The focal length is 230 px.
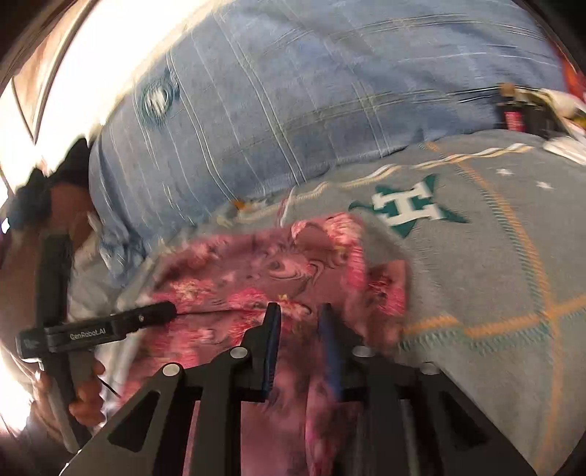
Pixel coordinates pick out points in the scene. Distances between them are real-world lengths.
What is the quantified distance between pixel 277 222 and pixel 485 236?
24.9cm

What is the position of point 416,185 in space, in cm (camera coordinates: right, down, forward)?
(13.8, -7.1, 22.1)

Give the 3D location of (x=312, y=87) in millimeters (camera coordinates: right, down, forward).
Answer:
(32, -274, 315)

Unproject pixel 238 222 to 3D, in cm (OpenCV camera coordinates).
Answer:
(-9.2, -4.2, 37.0)

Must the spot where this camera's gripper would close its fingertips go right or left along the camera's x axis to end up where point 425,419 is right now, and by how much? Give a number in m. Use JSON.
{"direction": "right", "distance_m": 0.039}

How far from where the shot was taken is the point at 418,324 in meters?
0.122

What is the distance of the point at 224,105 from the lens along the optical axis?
36.5 centimetres

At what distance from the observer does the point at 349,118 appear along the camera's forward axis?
325 millimetres

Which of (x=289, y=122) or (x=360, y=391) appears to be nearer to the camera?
(x=360, y=391)

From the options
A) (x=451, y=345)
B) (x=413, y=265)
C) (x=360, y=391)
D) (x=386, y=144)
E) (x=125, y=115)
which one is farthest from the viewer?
(x=125, y=115)

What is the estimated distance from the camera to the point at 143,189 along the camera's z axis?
495 mm

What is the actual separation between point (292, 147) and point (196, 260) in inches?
10.42

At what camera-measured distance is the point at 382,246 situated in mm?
180

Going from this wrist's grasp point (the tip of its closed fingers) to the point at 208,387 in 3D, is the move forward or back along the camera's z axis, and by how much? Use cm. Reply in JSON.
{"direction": "back", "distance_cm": 7.0}

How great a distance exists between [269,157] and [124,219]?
0.514 m

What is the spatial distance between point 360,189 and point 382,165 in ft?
0.194

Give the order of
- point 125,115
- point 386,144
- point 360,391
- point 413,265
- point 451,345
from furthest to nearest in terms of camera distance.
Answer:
point 125,115 → point 386,144 → point 413,265 → point 451,345 → point 360,391

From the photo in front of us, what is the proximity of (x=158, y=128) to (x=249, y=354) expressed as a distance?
0.559 m

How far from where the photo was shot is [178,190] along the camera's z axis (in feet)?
1.548

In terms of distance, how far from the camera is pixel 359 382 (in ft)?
0.213

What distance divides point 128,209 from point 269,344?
681mm

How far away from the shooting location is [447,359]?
0.099 metres

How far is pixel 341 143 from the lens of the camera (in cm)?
35.0

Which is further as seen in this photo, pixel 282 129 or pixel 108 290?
pixel 108 290

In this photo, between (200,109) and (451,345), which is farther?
(200,109)

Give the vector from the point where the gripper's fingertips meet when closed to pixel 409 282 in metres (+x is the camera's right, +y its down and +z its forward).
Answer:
(0.081, -0.011, 0.016)

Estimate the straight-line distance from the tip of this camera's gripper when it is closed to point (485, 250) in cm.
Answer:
15.4
